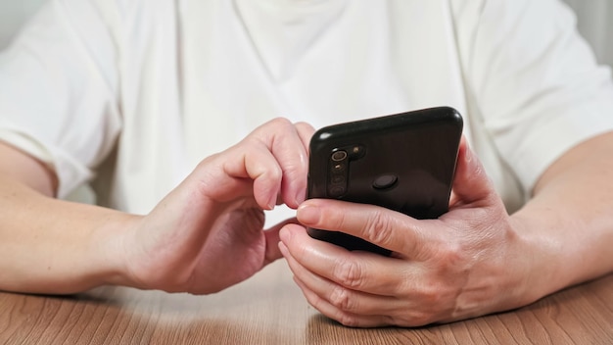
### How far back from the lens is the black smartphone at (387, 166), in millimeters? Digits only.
552

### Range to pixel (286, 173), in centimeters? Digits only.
60.2

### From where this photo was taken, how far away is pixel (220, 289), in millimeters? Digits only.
660

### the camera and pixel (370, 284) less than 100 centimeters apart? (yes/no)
Yes

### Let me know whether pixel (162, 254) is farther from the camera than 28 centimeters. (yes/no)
Yes

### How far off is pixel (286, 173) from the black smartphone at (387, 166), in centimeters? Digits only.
7.1

